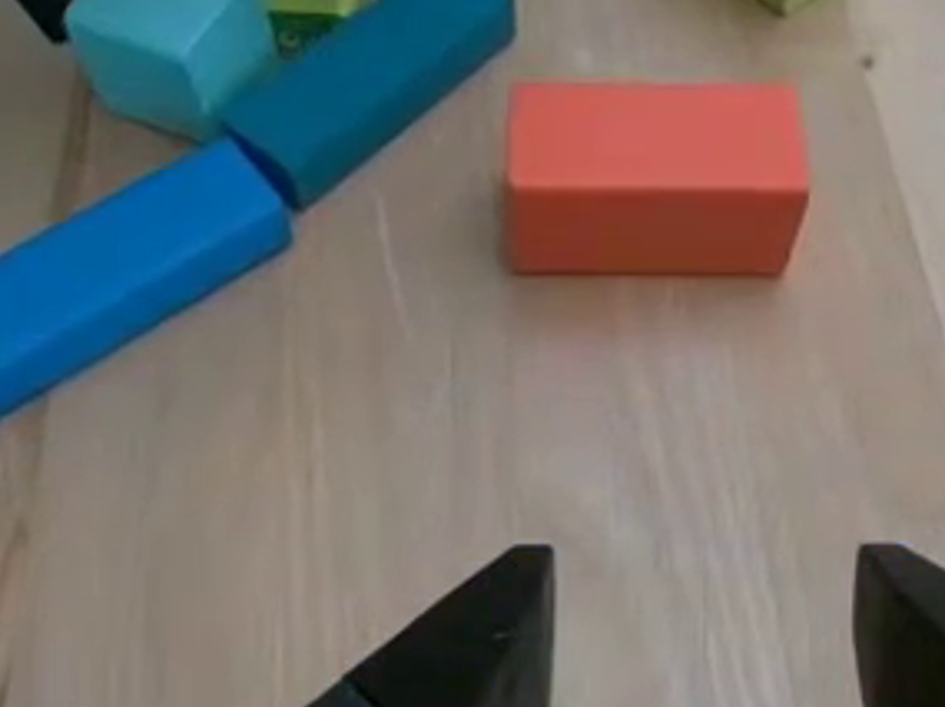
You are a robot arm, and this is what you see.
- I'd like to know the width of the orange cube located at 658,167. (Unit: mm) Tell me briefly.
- Something like 39 millimetres.
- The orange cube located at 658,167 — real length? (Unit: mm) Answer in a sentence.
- It comes to about 59 millimetres.
